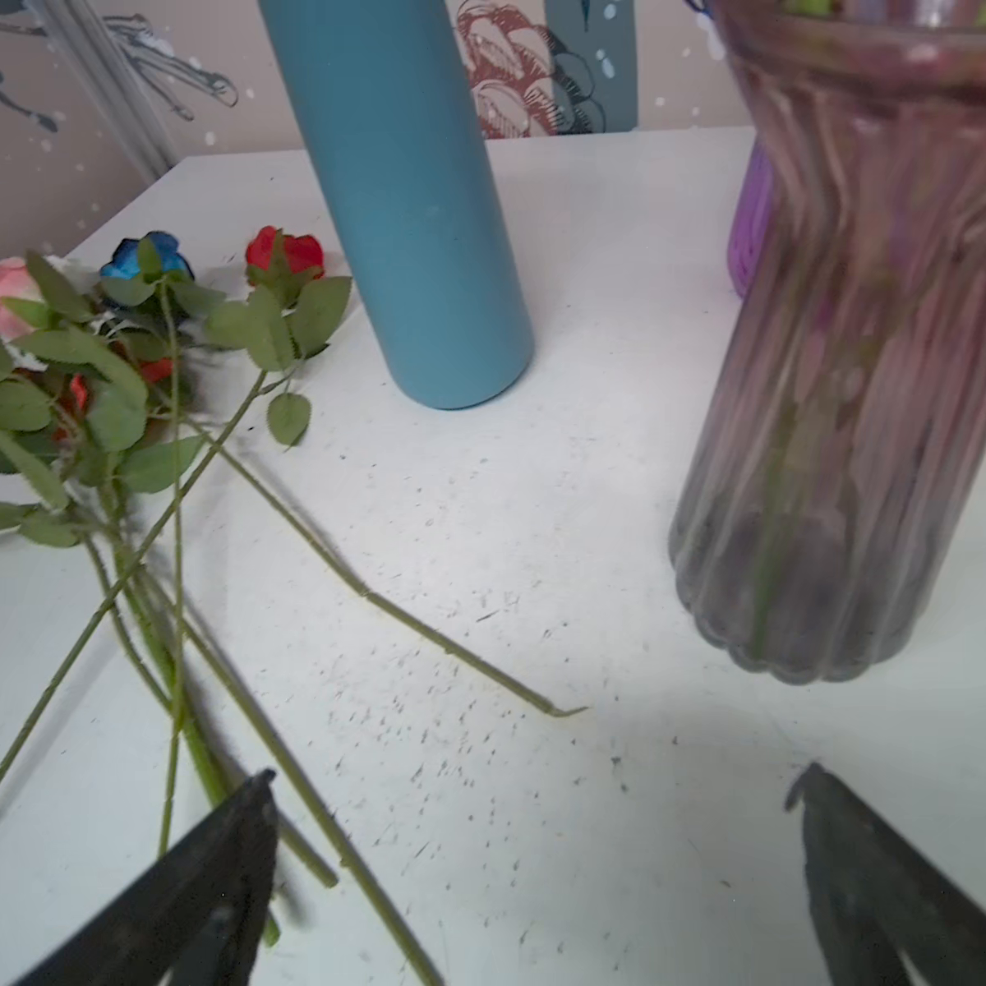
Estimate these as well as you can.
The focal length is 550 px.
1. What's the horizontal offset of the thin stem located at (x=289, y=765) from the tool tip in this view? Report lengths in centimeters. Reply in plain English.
I need to move sideways to line up with the thin stem located at (x=289, y=765), and the move is 11.1 cm to the left.
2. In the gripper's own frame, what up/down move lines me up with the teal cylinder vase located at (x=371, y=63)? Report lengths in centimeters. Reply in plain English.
In the end effector's frame, the vertical correction needed to align with the teal cylinder vase located at (x=371, y=63) is 12.9 cm up.
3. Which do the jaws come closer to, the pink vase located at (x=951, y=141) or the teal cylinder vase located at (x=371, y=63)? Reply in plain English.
Out of the pink vase located at (x=951, y=141) and the teal cylinder vase located at (x=371, y=63), the TCP is closer to the pink vase.
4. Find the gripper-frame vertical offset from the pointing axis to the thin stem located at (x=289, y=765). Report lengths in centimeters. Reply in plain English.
The gripper's vertical error to the thin stem located at (x=289, y=765), expressed in its own frame, is 12.9 cm down.
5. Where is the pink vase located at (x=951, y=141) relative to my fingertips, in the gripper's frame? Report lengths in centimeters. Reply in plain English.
In the tool frame, the offset from the fingertips to the pink vase located at (x=951, y=141) is 6.4 cm to the right, 9.3 cm up and 3.5 cm forward.
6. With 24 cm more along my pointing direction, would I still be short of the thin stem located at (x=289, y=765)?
No
